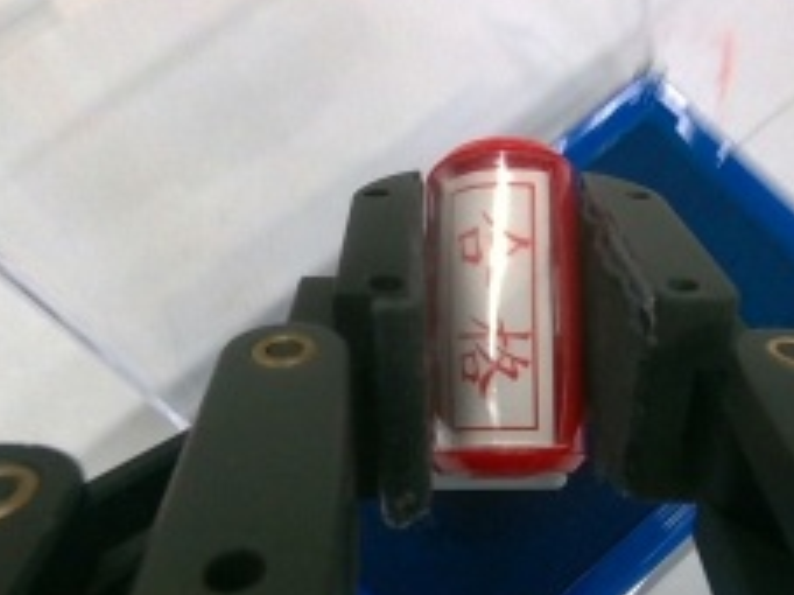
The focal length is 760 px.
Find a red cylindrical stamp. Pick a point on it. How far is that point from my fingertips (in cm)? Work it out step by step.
Where the fingertips would meet: pixel (481, 278), depth ~ 10.8 cm
Red cylindrical stamp: pixel (501, 187), depth ~ 10.8 cm
Ahead = object depth - fingertip depth = 10.8 - 10.8 = 0.0 cm
Right of the fingertips ~ 0.3 cm
Down from the fingertips ~ -1.3 cm
Straight-line distance = sqrt(ahead**2 + right**2 + down**2) = sqrt(0.0**2 + 0.3**2 + (-1.3)**2) = 1.3 cm
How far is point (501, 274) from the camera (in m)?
0.105
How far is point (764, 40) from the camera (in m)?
0.203
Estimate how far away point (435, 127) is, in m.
0.198
